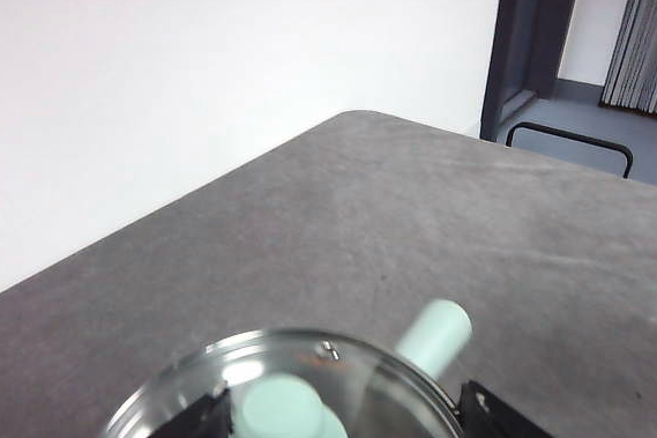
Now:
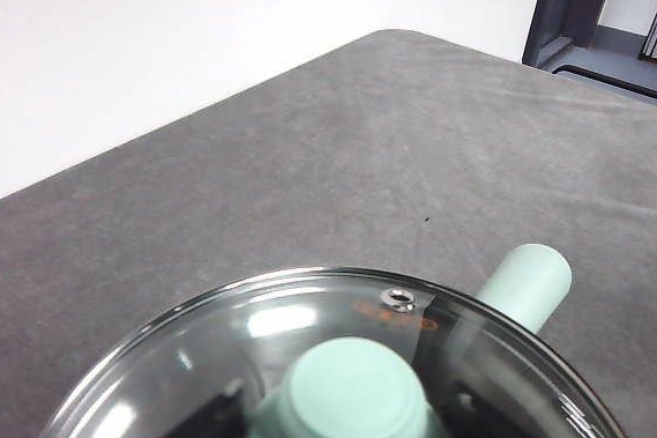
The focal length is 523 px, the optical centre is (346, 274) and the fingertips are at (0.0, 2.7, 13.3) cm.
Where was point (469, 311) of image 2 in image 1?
[378, 356]
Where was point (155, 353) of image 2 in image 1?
[161, 396]
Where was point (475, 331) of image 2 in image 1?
[384, 369]
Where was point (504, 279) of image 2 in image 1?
[416, 329]
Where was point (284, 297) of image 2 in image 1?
[252, 353]
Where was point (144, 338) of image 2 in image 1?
[156, 388]
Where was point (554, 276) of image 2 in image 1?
[456, 326]
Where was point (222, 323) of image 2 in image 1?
[207, 375]
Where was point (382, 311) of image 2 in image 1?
[317, 360]
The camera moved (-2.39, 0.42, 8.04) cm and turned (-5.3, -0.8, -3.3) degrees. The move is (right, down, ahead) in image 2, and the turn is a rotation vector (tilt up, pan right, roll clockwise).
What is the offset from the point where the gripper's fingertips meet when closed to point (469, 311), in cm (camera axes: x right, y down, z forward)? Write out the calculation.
Same point in image 1: (378, 356)
Lens distortion: small
Without the rotation = (378, 356) rotated by (5.3, 0.8, 3.3) degrees = (382, 309)
Parallax in x = 382 - 469 = -87 px
Pixels from centre = 382 - 346 = 36 px
Depth = (focal length × move right - pixels from centre × move ahead) / parallax = (523 × (-2.39) - 36 × 8.04) / (-87) = (-1249.97 - 289.44) / (-87) = -1539.41 / (-87) = 17.7 cm
Right of the camera = (x - centre x) × depth / focal length = (469 - 346) × 17.7 / 523 = 4.2 cm
Down from the camera = (y - centre y) × depth / focal length = (311 - 274) × 17.7 / 523 = 1.3 cm
From the fingertips = (right, down, depth) - fingertips = (4.2, 1.3, 17.7) - (0.0, 2.7, 13.3) = (4.2, -1.4, 4.4) cm
Between the fingers? no
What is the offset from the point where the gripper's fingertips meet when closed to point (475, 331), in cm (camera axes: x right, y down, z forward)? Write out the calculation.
Same point in image 1: (384, 369)
Lens distortion: small
Without the rotation = (384, 369) rotated by (5.3, 0.8, 3.3) degrees = (387, 322)
Parallax in x = 387 - 475 = -88 px
Pixels from centre = 387 - 346 = 41 px
Depth = (focal length × move right - pixels from centre × move ahead) / parallax = (523 × (-2.39) - 41 × 8.04) / (-88) = (-1249.97 - 329.64) / (-88) = -1579.61 / (-88) = 18.0 cm
Right of the camera = (x - centre x) × depth / focal length = (475 - 346) × 18.0 / 523 = 4.4 cm
Down from the camera = (y - centre y) × depth / focal length = (331 - 274) × 18.0 / 523 = 2.0 cm
From the fingertips = (right, down, depth) - fingertips = (4.4, 2.0, 18.0) - (0.0, 2.7, 13.3) = (4.4, -0.7, 4.7) cm
Between the fingers? no
